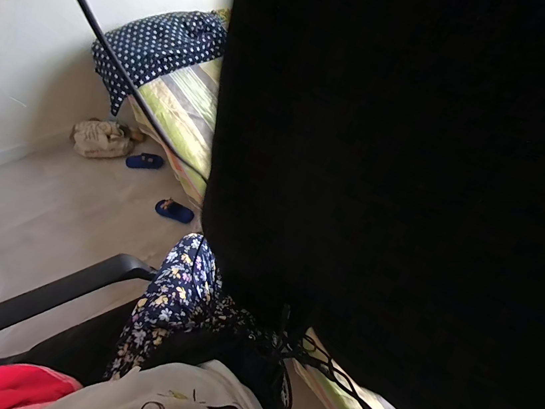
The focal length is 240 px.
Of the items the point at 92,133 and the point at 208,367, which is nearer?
the point at 208,367

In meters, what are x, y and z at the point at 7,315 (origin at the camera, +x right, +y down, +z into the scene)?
(-0.484, 0.202, 0.440)

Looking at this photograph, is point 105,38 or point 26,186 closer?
point 105,38

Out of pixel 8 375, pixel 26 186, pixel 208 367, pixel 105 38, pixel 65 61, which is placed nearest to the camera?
pixel 105 38

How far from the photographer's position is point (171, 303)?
55.7 centimetres

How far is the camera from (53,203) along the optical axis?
125.6 centimetres

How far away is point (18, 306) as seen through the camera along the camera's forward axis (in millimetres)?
445

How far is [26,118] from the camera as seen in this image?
45.71 inches

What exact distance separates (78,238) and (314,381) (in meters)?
1.255

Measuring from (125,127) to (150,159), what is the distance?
0.236 metres

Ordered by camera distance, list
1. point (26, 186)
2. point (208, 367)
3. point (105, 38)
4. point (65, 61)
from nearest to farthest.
point (105, 38) → point (208, 367) → point (65, 61) → point (26, 186)

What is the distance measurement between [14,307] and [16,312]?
1.3 cm

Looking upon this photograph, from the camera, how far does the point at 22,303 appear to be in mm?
448

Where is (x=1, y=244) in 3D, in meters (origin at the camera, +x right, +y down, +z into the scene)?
(-1.196, 0.177, 1.061)

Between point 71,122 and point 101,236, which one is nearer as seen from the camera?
point 101,236

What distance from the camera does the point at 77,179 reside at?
133.5 cm

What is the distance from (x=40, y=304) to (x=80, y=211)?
999mm

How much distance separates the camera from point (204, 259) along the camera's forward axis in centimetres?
65.7

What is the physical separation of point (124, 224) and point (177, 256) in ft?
2.502

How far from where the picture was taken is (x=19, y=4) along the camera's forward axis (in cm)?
73.7

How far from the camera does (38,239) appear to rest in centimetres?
113.1

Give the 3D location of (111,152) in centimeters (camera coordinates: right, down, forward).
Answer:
(-92.2, -29.9, 138.2)

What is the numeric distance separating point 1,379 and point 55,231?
3.481ft
